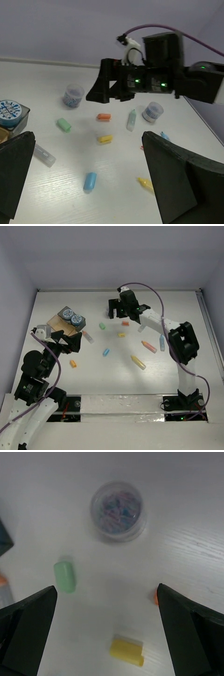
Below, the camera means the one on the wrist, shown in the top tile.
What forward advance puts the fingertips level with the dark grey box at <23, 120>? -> 0.184 metres
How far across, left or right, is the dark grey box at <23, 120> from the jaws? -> left by 0.167 metres
